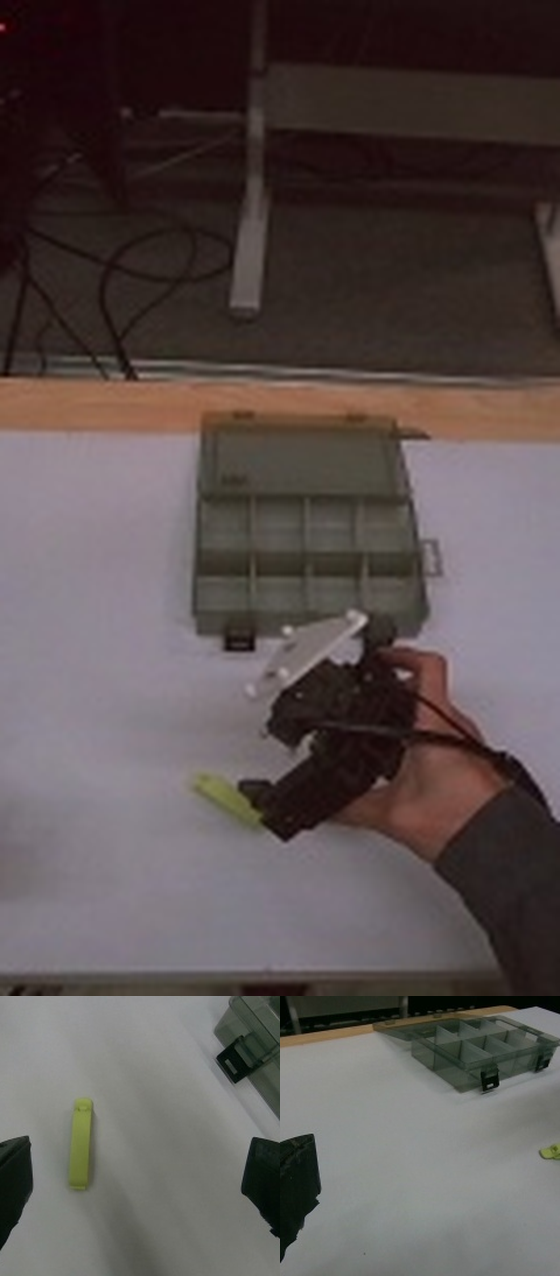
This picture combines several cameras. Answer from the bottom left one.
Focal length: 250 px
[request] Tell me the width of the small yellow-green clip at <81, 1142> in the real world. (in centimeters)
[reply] I'd say 1.4 centimeters.
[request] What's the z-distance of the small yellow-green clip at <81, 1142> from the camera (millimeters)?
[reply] It's 176 millimeters away.
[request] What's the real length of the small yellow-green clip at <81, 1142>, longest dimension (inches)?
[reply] Estimated 2.7 inches.
